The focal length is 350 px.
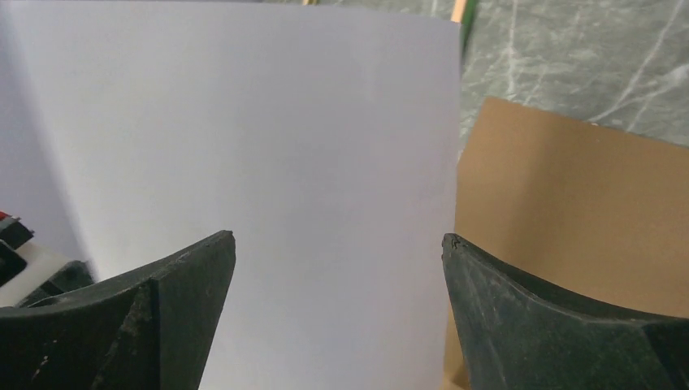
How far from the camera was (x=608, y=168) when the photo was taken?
1.089 feet

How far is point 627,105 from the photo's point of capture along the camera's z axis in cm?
32.4

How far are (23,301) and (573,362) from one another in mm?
337

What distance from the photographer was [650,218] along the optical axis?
1.018 ft

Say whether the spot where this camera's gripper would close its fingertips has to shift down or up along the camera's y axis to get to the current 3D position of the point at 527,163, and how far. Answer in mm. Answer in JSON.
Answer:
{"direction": "up", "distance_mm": 51}

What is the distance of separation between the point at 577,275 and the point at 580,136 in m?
0.138

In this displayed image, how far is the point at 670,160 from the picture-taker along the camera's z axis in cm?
30.3

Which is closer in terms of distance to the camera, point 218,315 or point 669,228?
point 218,315

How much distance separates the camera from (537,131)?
1.238 feet

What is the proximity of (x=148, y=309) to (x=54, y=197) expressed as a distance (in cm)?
74.8

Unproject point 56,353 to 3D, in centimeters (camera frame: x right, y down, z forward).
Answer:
(-5.0, 2.7, 5.9)

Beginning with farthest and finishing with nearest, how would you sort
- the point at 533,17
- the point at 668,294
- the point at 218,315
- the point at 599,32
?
the point at 533,17, the point at 599,32, the point at 668,294, the point at 218,315

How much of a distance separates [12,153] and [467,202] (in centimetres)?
73.4

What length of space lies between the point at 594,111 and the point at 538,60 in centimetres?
8.2

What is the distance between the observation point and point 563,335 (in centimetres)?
6.3

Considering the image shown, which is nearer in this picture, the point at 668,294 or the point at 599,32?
the point at 668,294

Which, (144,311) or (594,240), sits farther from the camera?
(594,240)

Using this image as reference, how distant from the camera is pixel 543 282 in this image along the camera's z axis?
0.296 ft

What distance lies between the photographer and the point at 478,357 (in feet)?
0.344

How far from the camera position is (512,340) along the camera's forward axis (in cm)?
8.3

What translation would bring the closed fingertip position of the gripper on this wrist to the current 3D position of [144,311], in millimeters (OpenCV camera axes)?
(-44, 10, -65)

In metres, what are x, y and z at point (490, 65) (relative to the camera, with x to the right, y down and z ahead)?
(0.165, -0.152, 0.415)

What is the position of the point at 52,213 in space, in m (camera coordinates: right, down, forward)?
(-0.555, 0.037, 0.647)

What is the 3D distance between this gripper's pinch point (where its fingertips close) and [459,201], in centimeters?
32.1

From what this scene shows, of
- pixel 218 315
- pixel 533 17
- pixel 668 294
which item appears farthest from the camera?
pixel 533 17

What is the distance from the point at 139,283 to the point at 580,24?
0.434m

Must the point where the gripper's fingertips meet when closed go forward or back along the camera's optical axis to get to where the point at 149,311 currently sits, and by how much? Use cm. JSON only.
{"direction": "back", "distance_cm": 6.3}
